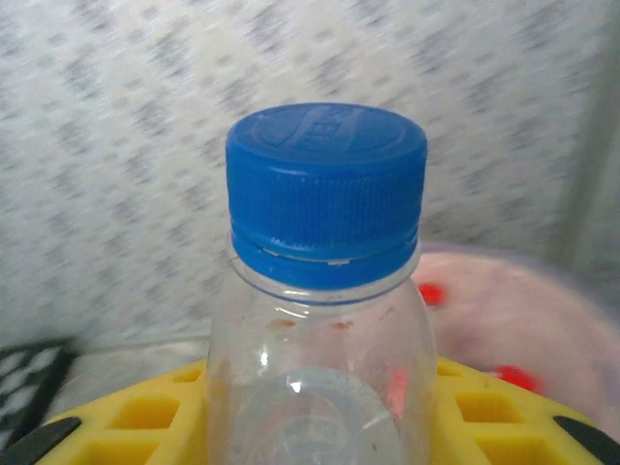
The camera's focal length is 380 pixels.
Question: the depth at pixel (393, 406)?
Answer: 7.1 cm

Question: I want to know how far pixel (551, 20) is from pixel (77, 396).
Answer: 93.8 cm

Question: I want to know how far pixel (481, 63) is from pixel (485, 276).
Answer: 24.8 cm

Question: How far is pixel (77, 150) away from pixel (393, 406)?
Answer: 57.2 cm

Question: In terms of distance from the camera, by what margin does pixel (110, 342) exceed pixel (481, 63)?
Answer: 36.0 cm

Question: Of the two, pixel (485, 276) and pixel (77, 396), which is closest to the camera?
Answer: Pixel (485, 276)

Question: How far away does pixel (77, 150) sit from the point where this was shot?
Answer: 51.2 cm

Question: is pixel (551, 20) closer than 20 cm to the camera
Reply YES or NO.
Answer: NO

